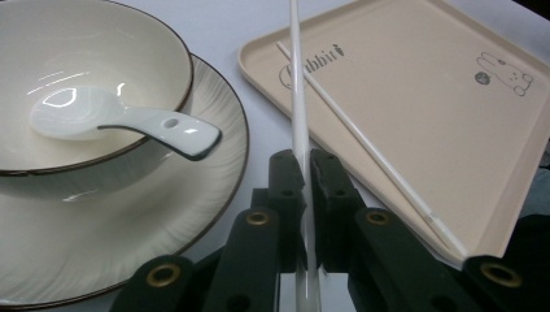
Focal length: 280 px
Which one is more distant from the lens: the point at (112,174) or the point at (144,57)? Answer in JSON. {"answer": "point at (144,57)"}
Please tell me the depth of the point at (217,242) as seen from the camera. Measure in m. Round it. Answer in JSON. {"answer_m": 0.17}
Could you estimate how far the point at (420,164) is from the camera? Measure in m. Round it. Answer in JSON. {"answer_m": 0.24}
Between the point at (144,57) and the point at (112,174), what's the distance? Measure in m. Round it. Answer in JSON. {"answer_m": 0.08}
